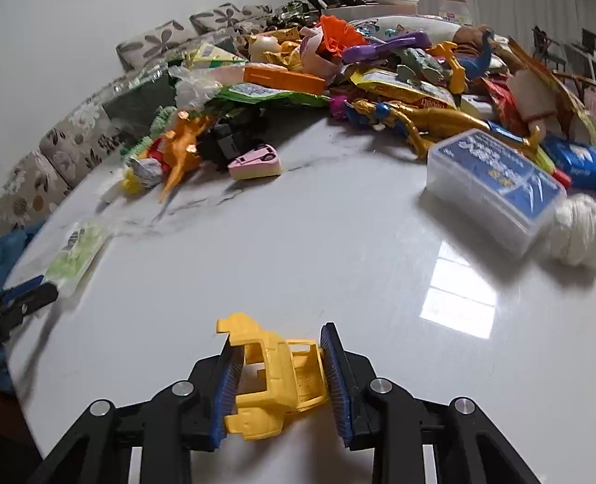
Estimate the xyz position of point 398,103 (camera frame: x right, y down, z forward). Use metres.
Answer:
(0.087, -0.121, 0.212)

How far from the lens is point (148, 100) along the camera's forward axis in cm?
31.6

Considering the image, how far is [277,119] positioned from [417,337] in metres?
0.274

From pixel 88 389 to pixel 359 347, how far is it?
0.581ft

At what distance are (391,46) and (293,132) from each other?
6.04 inches

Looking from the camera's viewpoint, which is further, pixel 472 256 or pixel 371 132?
pixel 371 132

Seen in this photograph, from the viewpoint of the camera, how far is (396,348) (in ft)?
0.391

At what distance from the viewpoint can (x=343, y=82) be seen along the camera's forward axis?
307 millimetres

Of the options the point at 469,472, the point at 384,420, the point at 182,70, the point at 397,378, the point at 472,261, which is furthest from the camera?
the point at 182,70

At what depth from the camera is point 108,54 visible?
1.124 meters

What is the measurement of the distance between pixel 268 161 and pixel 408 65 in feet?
0.621

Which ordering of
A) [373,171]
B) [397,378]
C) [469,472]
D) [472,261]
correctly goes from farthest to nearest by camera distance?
1. [373,171]
2. [472,261]
3. [397,378]
4. [469,472]

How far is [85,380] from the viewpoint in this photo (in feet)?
0.445

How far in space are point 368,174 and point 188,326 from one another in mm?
163

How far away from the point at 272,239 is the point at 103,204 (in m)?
0.257

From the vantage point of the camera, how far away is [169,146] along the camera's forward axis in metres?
0.252

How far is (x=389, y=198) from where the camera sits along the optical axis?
0.604 feet

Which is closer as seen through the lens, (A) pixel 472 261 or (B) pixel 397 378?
(B) pixel 397 378

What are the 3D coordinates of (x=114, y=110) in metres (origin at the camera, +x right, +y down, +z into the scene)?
(-0.285, -0.218, 0.343)

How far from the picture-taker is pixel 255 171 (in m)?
0.223

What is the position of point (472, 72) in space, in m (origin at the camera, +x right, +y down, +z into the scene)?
(0.203, -0.200, 0.235)

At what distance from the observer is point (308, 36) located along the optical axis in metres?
0.276

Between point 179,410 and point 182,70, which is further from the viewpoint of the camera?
point 182,70
